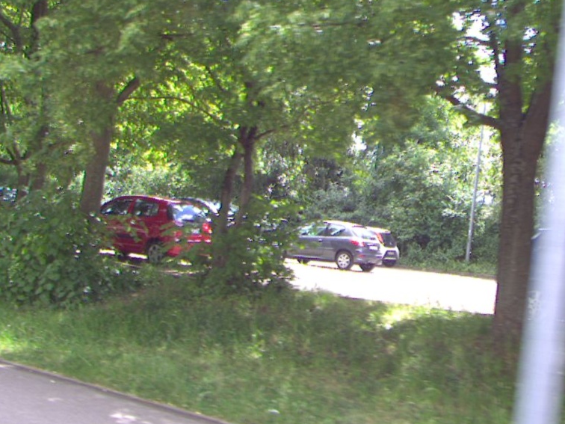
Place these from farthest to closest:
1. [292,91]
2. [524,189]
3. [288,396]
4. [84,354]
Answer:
[524,189], [84,354], [288,396], [292,91]

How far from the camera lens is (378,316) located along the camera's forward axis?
10.3 m

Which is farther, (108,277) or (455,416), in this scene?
(108,277)

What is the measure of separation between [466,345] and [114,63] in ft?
16.1

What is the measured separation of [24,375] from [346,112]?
401 centimetres

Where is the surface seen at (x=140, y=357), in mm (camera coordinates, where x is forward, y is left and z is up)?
(8375, 1598, -1590)

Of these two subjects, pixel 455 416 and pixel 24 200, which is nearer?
pixel 455 416

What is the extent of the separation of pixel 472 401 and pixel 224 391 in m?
2.46

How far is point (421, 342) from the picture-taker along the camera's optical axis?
8912mm

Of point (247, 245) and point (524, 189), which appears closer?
point (524, 189)

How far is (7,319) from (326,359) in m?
4.31

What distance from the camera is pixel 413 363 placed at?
8.31 m

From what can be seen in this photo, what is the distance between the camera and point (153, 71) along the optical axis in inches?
302

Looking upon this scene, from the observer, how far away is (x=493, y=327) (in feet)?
28.1

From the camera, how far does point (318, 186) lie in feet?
121

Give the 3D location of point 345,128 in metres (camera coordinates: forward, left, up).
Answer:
(8.01, -0.69, 0.85)

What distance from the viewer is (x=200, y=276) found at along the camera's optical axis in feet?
40.5

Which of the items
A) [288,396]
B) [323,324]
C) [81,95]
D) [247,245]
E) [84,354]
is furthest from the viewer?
[247,245]

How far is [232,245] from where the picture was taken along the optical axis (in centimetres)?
1146

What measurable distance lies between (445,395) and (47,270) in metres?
7.36

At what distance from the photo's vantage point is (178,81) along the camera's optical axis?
9490 mm

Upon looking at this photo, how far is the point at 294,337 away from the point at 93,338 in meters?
2.51

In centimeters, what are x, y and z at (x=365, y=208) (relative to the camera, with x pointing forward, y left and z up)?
(3229, -369, 13)
